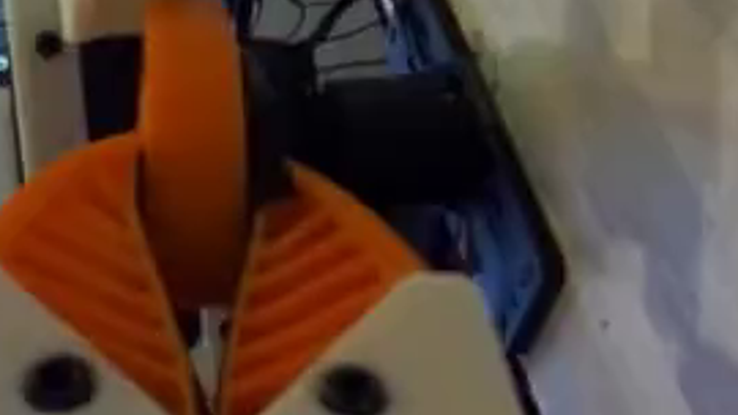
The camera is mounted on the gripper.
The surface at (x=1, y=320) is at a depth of 14.7cm.
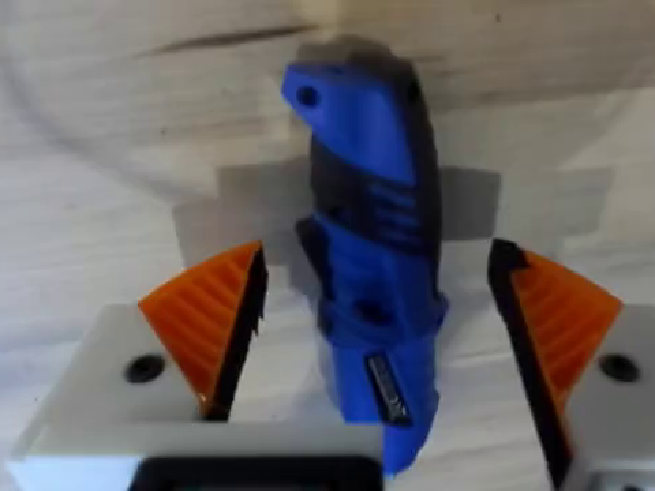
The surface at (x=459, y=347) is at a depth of 26.3cm.
